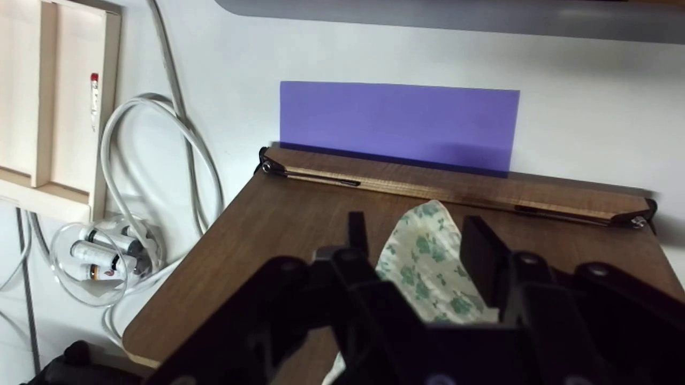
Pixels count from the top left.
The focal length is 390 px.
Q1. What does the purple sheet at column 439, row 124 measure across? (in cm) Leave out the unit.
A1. 7.9

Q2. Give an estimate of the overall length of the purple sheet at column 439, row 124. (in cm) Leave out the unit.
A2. 26.1

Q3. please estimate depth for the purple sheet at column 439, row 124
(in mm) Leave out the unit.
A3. 426

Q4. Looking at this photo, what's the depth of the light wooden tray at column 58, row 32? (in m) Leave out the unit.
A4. 0.505

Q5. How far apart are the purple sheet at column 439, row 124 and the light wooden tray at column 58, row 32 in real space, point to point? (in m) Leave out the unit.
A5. 0.495

